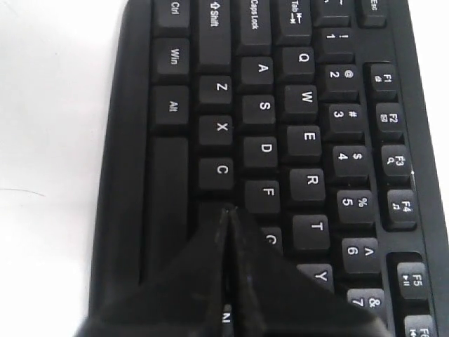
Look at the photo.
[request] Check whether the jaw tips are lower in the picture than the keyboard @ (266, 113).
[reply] yes
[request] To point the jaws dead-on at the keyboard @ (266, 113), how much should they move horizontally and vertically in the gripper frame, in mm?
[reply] right 18 mm, up 37 mm
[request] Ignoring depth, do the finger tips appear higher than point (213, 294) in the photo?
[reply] yes
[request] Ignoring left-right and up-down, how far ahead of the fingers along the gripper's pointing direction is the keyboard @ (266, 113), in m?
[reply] ~0.051 m
